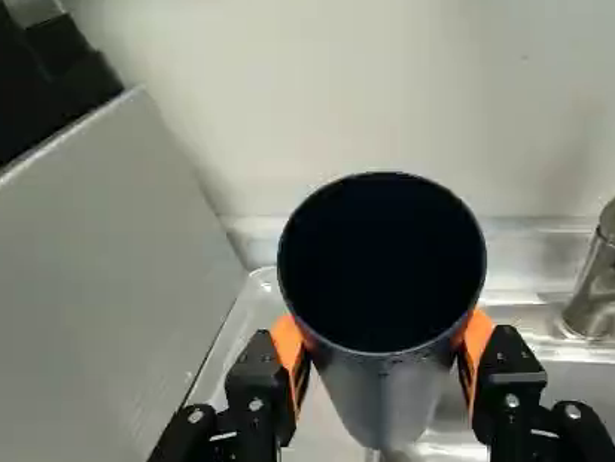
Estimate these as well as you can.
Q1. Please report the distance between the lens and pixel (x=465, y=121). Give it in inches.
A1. Its depth is about 15 in.

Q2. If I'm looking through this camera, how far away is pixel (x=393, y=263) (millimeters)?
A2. 154 mm, roughly.

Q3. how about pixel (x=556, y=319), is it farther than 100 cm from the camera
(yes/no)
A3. no

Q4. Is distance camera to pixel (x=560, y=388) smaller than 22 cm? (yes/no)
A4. no

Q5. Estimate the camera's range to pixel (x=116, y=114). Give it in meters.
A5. 0.38 m.

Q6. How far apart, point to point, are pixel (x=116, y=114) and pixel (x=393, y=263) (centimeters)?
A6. ~33 cm

